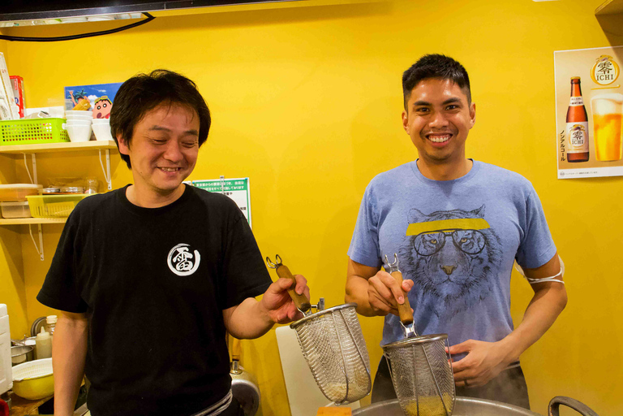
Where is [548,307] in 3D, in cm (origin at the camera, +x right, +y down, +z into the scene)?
(84, 35, 150)

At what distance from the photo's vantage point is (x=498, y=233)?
1.48 m

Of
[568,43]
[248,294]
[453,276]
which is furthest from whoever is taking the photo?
[568,43]

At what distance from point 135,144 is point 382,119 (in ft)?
4.49

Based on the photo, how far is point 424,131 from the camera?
150 cm

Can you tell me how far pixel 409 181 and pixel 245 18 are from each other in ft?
4.44

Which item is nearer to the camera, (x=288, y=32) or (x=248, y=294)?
(x=248, y=294)

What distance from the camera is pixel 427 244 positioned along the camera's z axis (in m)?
1.53

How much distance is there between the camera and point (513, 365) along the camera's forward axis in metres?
1.48

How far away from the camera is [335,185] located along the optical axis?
7.45 ft

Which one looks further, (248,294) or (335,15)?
(335,15)

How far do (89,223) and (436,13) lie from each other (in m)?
1.90

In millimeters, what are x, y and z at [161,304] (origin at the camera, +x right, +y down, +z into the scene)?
(-426, 273, 1204)

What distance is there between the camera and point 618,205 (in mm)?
2123

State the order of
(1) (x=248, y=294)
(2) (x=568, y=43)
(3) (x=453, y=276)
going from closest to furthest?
1. (1) (x=248, y=294)
2. (3) (x=453, y=276)
3. (2) (x=568, y=43)

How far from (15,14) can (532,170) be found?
2314 mm

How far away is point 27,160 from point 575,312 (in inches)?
122

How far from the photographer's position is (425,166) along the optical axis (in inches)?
62.9

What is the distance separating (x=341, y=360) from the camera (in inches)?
40.9

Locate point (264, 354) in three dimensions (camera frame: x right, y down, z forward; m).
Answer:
(-0.26, 0.81, 2.33)

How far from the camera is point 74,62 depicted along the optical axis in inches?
94.3

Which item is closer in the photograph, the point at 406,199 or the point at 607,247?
the point at 406,199

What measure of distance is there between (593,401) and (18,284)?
317 cm
